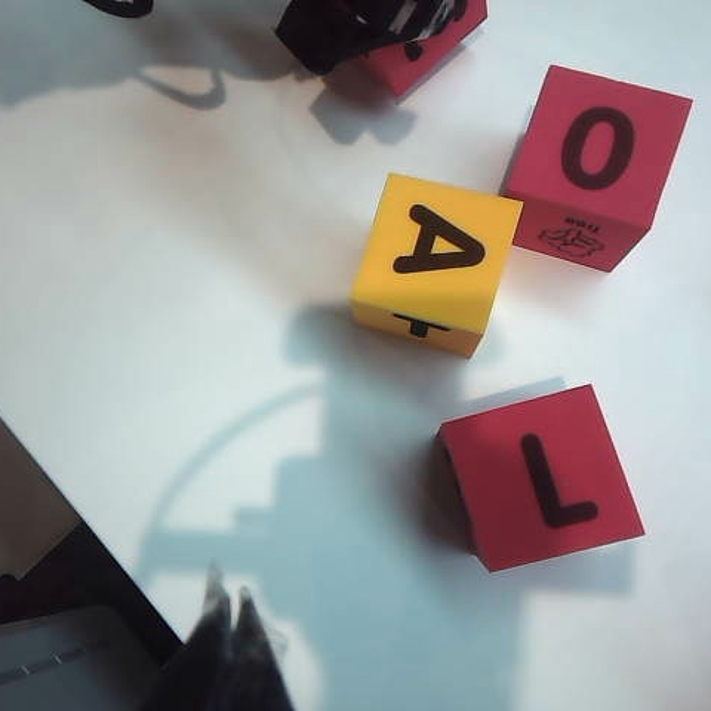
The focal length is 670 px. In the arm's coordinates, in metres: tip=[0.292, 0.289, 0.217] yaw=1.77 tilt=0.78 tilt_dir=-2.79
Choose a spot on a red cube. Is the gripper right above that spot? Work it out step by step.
Red cube: pixel (539, 473)
Spot straight below the gripper: (347, 544)
Error right in the image ≈ 0.067 m
Error up in the image ≈ 0.027 m
Image right, in the arm's axes = (cos(yaw), sin(yaw)) = (cos(1.77), sin(1.77)) = (-0.198, 0.980)
Image up, in the arm's axes = (-sin(yaw), cos(yaw)) = (-0.980, -0.198)
Move = error right × image right + error up × image up = 0.067 × (-0.198, 0.980) + 0.027 × (-0.980, -0.198) = (-0.040, 0.060) m
Target = tip + move = (0.292, 0.289) + (-0.040, 0.060) = (0.252, 0.349) m
Length of the move = √((-0.040)² + 0.060²) = 0.072 m
Lined up (within 0.02 m)? 0.072 ≥ 0.02, so no
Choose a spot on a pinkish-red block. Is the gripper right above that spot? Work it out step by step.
Pinkish-red block: pixel (588, 174)
Spot straight below the gripper: (347, 544)
Error right in the image ≈ 0.088 m
Error up in the image ≈ 0.130 m
Image right, in the arm's axes = (cos(yaw), sin(yaw)) = (cos(1.77), sin(1.77)) = (-0.198, 0.980)
Image up, in the arm's axes = (-sin(yaw), cos(yaw)) = (-0.980, -0.198)
Move = error right × image right + error up × image up = 0.088 × (-0.198, 0.980) + 0.130 × (-0.980, -0.198) = (-0.145, 0.060) m
Target = tip + move = (0.292, 0.289) + (-0.145, 0.060) = (0.147, 0.349) m
Length of the move = √((-0.145)² + 0.060²) = 0.157 m
Lined up (within 0.02 m)? 0.157 ≥ 0.02, so no
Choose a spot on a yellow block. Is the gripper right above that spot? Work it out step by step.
Yellow block: pixel (440, 237)
Spot straight below the gripper: (347, 544)
Error right in the image ≈ 0.037 m
Error up in the image ≈ 0.110 m
Image right, in the arm's axes = (cos(yaw), sin(yaw)) = (cos(1.77), sin(1.77)) = (-0.198, 0.980)
Image up, in the arm's axes = (-sin(yaw), cos(yaw)) = (-0.980, -0.198)
Move = error right × image right + error up × image up = 0.037 × (-0.198, 0.980) + 0.110 × (-0.980, -0.198) = (-0.115, 0.014) m
Target = tip + move = (0.292, 0.289) + (-0.115, 0.014) = (0.177, 0.303) m
Length of the move = √((-0.115)² + 0.014²) = 0.116 m
Lined up (within 0.02 m)? 0.116 ≥ 0.02, so no
